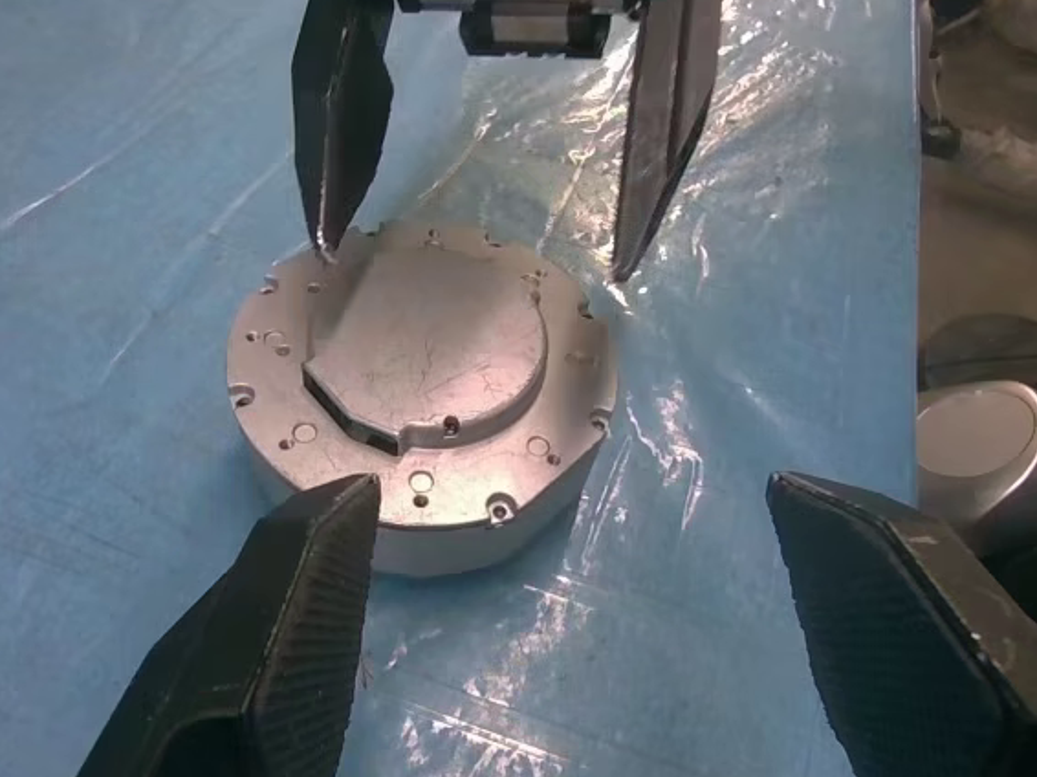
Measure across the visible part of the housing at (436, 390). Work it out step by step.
Real span ~ 9.5 cm
Edge pixels: (286, 258), (566, 505)
Span in pixels = sqrt((566 - 286)**2 + (505 - 258)**2) = 373 px
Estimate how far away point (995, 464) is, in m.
0.322
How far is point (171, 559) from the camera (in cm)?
18.2
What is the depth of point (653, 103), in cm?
13.6
